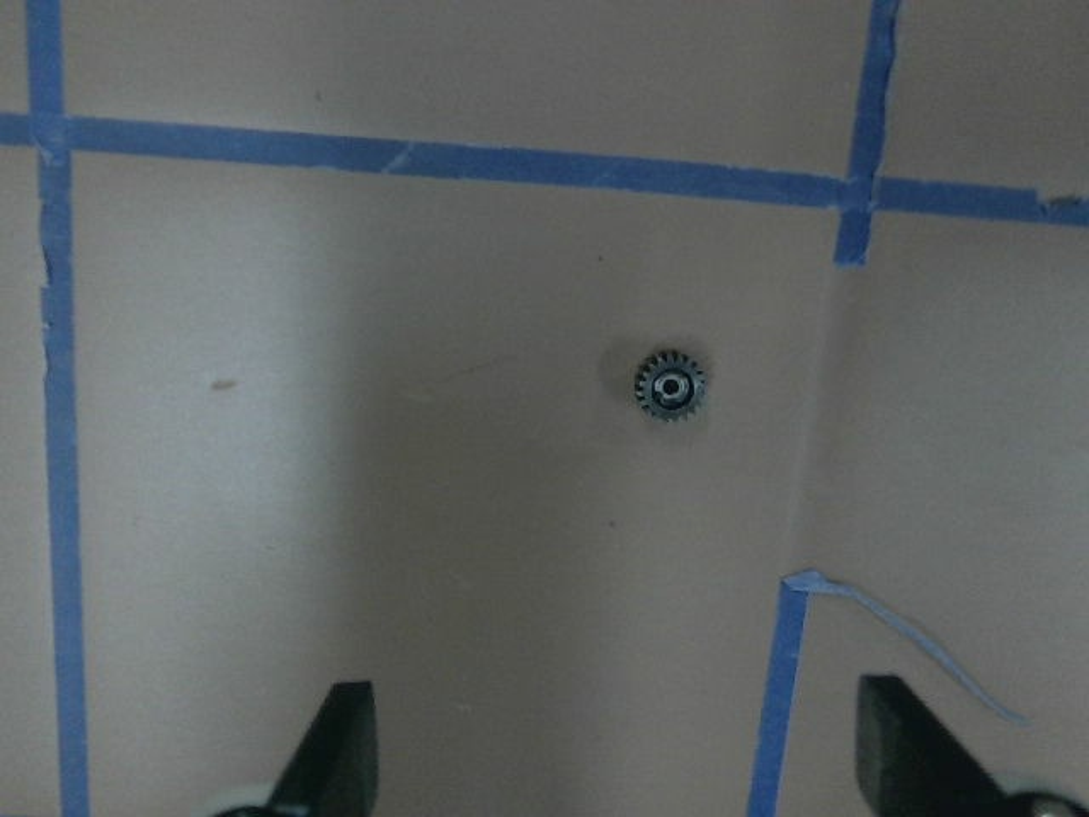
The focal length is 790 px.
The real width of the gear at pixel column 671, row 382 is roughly 2 centimetres.
